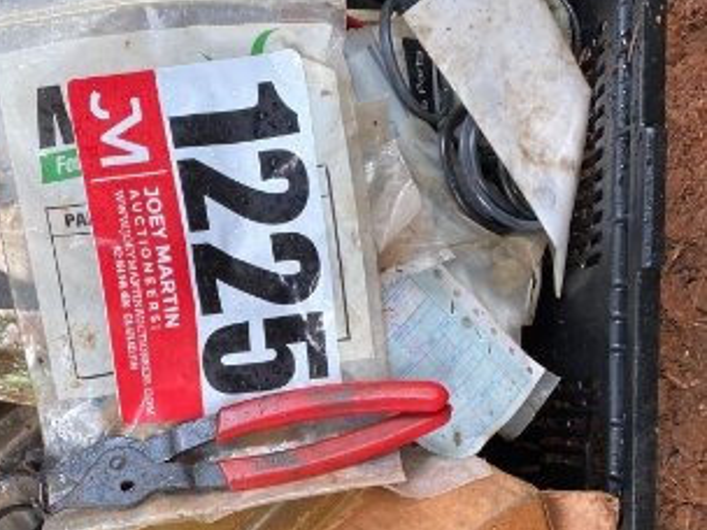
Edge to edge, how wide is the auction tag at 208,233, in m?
about 0.099 m
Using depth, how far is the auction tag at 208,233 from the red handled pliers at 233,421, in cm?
about 8.3 cm
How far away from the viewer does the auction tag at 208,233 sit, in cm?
about 79.6 cm
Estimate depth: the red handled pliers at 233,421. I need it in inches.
about 30.8 in
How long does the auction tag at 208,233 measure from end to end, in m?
about 0.145 m
